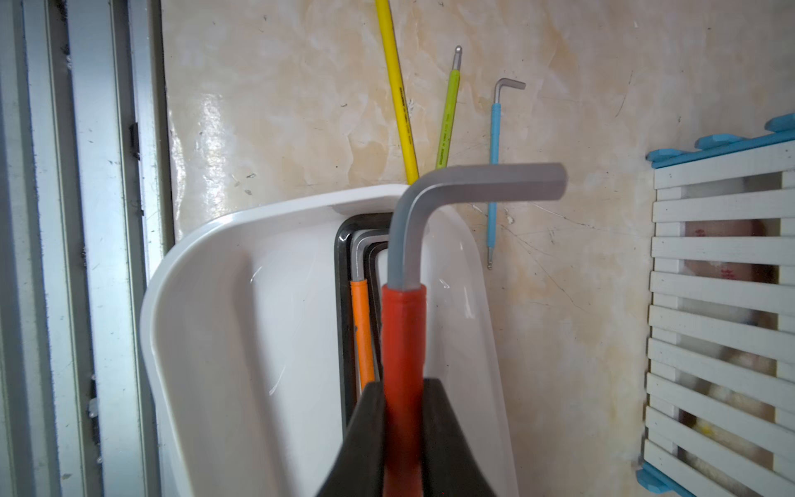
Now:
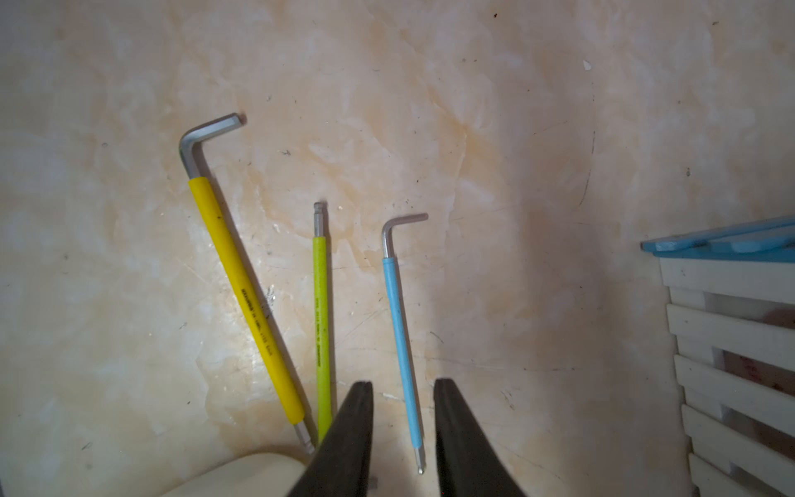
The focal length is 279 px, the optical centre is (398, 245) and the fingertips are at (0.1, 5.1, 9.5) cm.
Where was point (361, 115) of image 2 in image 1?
out of view
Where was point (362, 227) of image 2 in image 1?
[481, 79]
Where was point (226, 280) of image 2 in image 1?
[385, 79]
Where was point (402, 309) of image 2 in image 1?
[498, 145]
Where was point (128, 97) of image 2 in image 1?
out of view
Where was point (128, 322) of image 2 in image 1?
[303, 87]
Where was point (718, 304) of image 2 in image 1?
[689, 193]
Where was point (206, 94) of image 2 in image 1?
out of view
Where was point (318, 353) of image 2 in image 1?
[441, 155]
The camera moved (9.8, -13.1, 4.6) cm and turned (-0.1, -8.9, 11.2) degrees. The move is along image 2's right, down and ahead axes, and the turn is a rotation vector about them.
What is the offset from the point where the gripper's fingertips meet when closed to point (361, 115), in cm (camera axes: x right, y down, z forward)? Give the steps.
Match in image 1: out of view, so can't triangulate
Depth by eye ≈ 17.1 cm
Right of the camera ≈ -2.3 cm
Down from the camera ≈ -7.4 cm
From the fingertips = (right, down, depth) - fingertips = (-2.3, -7.4, 17.1) - (0.1, 5.1, 9.5) = (-2.4, -12.5, 7.6) cm
If I closed now, would that point be between the fingertips? no
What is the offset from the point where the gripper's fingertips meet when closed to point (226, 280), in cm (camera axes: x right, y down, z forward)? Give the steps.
Match in image 1: (385, 79)
Lens distortion: small, but non-square pixels can throw off triangulation
Depth by eye ≈ 16.3 cm
Right of the camera ≈ -10.1 cm
Down from the camera ≈ 1.9 cm
From the fingertips = (right, down, depth) - fingertips = (-10.1, 1.9, 16.3) - (0.1, 5.1, 9.5) = (-10.2, -3.2, 6.8) cm
If I closed now, would that point be between the fingertips? no
